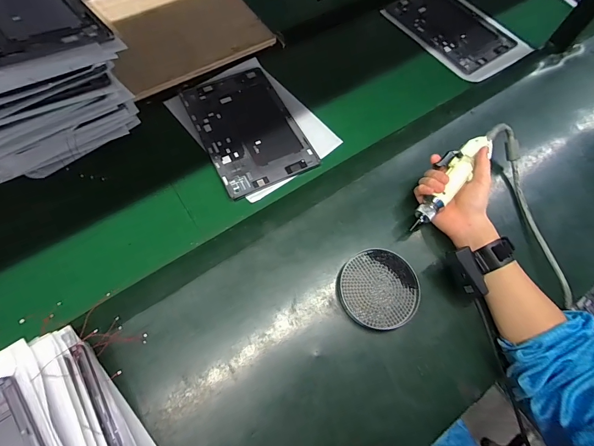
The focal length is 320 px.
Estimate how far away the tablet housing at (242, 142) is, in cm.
58.3
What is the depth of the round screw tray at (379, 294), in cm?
47.5
